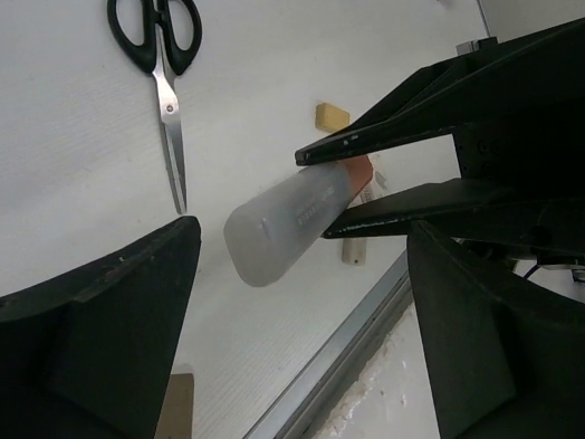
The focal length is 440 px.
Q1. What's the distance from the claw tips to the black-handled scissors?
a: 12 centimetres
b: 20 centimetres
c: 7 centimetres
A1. b

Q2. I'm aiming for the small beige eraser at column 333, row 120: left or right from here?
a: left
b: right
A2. b

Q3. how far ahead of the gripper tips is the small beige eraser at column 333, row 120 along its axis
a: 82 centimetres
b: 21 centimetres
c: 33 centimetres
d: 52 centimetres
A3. b

